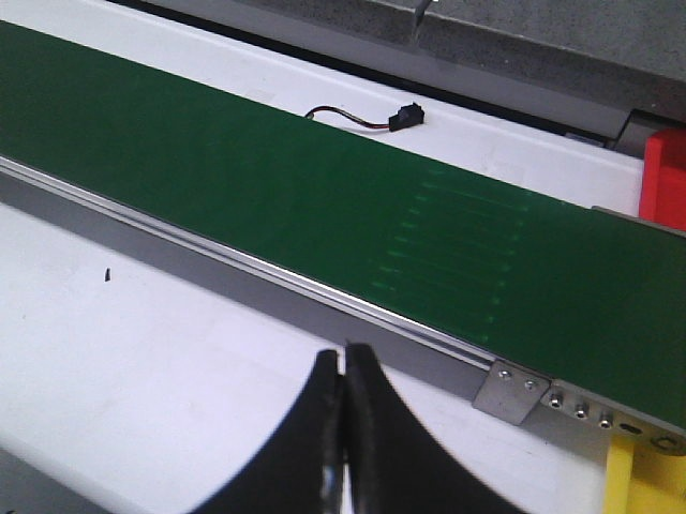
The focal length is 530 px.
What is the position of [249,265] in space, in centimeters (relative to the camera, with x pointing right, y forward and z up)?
(-6.3, 36.7, -1.4)

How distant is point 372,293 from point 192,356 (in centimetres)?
14.7

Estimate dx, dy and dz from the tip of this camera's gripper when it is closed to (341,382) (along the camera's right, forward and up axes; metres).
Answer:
(-0.003, -0.021, 0.007)

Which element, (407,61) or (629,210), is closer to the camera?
(629,210)

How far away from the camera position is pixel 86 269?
0.438 m

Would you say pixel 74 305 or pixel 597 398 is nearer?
pixel 597 398

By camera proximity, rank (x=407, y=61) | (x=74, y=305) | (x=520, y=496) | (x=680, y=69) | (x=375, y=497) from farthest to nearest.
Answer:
(x=407, y=61) > (x=680, y=69) > (x=74, y=305) > (x=520, y=496) > (x=375, y=497)

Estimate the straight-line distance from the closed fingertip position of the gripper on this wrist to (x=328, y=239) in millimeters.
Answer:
259

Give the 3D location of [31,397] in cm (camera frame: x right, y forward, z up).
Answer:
(-21.3, 36.8, -10.6)

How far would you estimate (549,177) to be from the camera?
51.6 centimetres

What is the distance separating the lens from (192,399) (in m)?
0.370

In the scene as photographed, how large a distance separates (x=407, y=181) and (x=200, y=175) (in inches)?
6.31

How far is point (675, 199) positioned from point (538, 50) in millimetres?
190

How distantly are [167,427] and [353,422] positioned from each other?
30.7 centimetres

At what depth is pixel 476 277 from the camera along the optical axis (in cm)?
35.7

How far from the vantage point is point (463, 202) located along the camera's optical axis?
15.72 inches

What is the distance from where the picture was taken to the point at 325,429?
0.081 m

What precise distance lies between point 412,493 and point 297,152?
0.381 meters

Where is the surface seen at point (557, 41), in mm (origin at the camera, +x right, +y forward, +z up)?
(206, 502, 192)

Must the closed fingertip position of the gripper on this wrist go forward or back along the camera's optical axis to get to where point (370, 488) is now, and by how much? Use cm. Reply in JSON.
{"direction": "back", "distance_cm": 4.9}

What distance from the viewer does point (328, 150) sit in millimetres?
430

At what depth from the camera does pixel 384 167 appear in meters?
0.420

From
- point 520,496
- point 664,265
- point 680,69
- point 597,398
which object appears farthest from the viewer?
point 680,69

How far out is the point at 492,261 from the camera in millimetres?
366

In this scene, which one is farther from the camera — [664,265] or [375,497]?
[664,265]

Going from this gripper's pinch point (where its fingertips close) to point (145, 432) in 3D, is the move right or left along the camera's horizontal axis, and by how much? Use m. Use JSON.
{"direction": "left", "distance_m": 0.133}

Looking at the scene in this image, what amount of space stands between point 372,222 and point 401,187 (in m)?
0.042
